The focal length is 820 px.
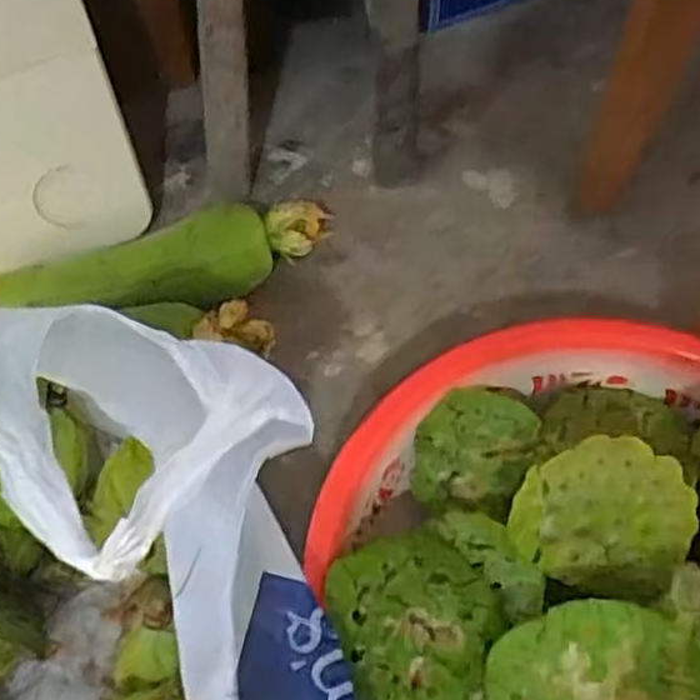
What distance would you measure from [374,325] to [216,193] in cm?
18.4

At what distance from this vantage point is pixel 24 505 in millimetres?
341

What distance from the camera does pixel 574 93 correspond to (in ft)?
2.536

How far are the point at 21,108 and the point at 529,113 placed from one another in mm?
464

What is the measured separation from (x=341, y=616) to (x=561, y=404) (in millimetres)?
209

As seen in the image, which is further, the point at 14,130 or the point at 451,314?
the point at 451,314

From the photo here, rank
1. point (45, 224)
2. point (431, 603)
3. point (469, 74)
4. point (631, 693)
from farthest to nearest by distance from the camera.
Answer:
point (469, 74) → point (45, 224) → point (431, 603) → point (631, 693)

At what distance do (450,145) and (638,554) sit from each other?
442 millimetres

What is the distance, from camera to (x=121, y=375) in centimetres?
39.9

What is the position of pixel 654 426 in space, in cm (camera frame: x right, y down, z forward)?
(19.2, 4.7, 53.5)

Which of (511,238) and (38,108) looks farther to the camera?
(511,238)

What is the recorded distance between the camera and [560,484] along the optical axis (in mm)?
445

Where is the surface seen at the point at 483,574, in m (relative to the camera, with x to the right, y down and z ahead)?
(0.075, 0.126, 0.483)

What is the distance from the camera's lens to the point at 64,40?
56.3 cm

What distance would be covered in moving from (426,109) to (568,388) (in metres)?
0.338

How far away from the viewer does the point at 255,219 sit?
25.25 inches

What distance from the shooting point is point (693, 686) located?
0.410m

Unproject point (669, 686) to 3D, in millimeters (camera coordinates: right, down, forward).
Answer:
(152, 160, 416)

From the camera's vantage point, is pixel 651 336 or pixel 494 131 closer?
pixel 651 336

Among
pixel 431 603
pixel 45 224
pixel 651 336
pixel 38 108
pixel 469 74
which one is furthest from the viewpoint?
pixel 469 74

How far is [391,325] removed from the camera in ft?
2.204

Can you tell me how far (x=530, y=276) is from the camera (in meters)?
0.699

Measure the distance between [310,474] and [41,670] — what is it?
0.221 metres
